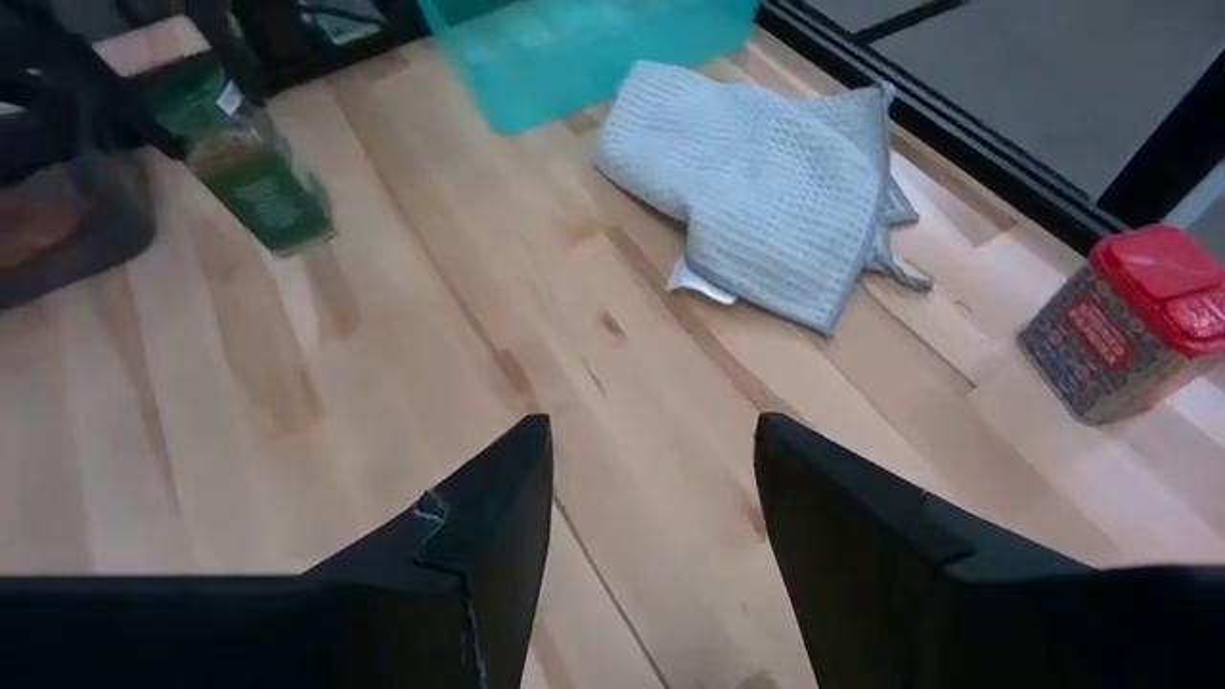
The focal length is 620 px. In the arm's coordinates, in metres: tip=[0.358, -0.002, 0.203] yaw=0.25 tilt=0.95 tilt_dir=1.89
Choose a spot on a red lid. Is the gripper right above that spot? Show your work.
Red lid: pixel (1155, 265)
Spot straight below the gripper: (680, 637)
Offset right in the image: about 0.231 m
Offset up in the image: about 0.143 m
Image right, in the arm's axes = (cos(yaw), sin(yaw)) = (cos(0.25), sin(0.25)) = (0.969, 0.247)
Image up, in the arm's axes = (-sin(yaw), cos(yaw)) = (-0.247, 0.969)
Move = offset right * image right + offset up * image up = 0.231 * (0.969, 0.247) + 0.143 * (-0.247, 0.969) = (0.189, 0.196) m
Target = tip + move = (0.358, -0.002) + (0.189, 0.196) = (0.547, 0.194) m
Distance to move = sqrt(0.189^2 + 0.196^2) = 0.272 m
Lined up (within 0.02 m)? 0.272 >= 0.02, so no
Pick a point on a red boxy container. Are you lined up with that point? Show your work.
Red boxy container: pixel (1120, 341)
Spot straight below the gripper: (680, 637)
Offset right in the image: about 0.222 m
Offset up in the image: about 0.121 m
Image right, in the arm's axes = (cos(yaw), sin(yaw)) = (cos(0.25), sin(0.25)) = (0.969, 0.247)
Image up, in the arm's axes = (-sin(yaw), cos(yaw)) = (-0.247, 0.969)
Move = offset right * image right + offset up * image up = 0.222 * (0.969, 0.247) + 0.121 * (-0.247, 0.969) = (0.185, 0.172) m
Target = tip + move = (0.358, -0.002) + (0.185, 0.172) = (0.543, 0.170) m
Distance to move = sqrt(0.185^2 + 0.172^2) = 0.253 m
Lined up (within 0.02 m)? 0.253 >= 0.02, so no
